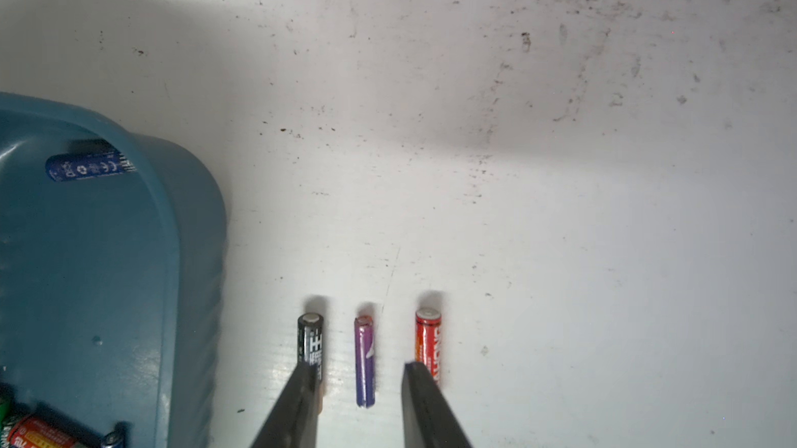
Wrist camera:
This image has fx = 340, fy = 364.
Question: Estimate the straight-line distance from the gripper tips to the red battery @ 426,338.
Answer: Approx. 0.088 m

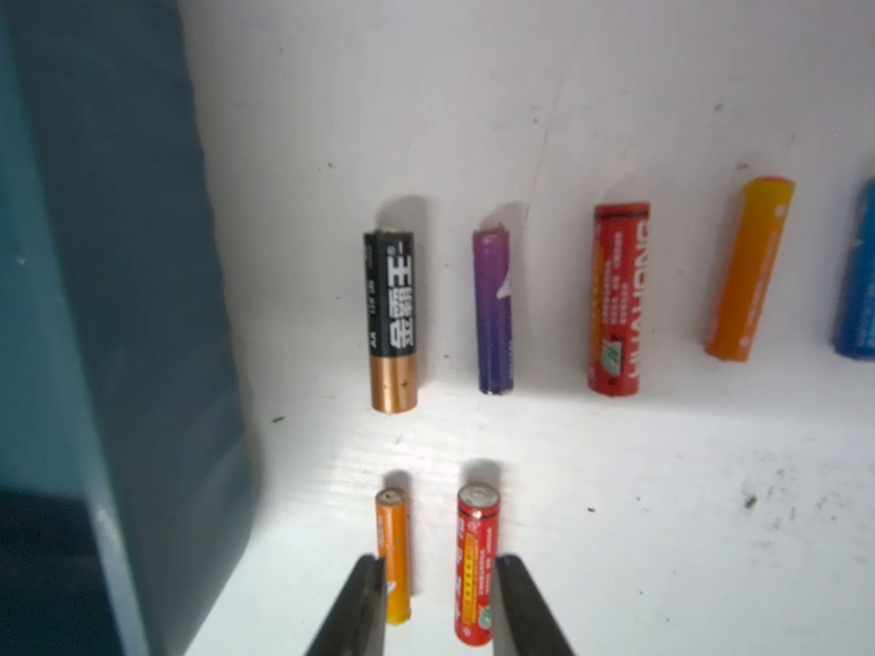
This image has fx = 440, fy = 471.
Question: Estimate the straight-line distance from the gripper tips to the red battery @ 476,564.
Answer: Approx. 0.045 m

